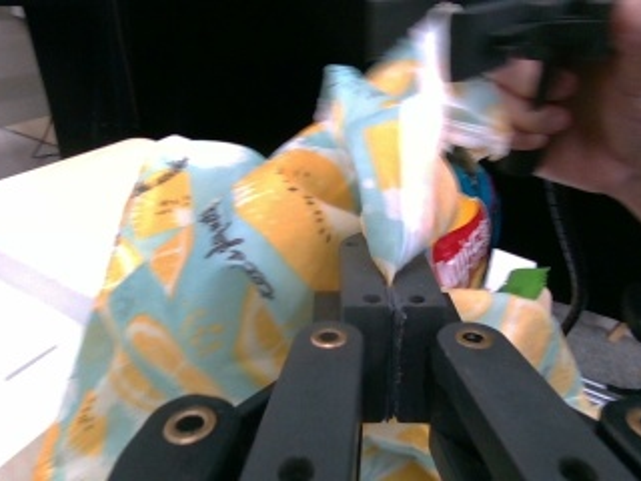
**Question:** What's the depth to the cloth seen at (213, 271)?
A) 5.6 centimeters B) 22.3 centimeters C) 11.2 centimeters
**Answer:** C)

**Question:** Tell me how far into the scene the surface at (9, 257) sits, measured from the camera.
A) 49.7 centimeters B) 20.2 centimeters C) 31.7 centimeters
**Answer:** C)

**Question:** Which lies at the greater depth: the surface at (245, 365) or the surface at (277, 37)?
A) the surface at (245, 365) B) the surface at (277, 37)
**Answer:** B)

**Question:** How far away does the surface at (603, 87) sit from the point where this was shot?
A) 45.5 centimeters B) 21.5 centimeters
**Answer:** B)

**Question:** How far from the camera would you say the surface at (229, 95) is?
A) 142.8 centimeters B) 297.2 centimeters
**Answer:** A)

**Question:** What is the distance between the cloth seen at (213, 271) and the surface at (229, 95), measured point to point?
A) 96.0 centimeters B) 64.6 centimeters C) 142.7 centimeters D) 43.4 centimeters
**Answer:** C)

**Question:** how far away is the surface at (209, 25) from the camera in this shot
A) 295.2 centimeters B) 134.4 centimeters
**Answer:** B)

